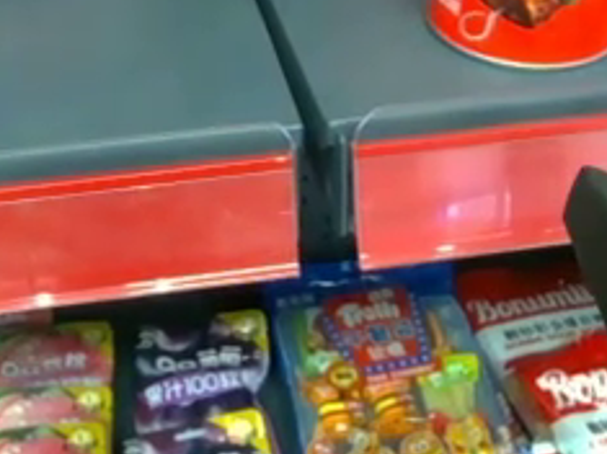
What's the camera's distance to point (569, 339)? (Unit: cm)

70.5 cm.

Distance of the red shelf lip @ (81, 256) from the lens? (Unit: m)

0.247 m.

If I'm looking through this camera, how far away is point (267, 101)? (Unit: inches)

10.5 in.

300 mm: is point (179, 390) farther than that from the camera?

Yes.

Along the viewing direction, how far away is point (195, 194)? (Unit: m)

0.248 m.

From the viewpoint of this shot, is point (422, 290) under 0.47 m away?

No.

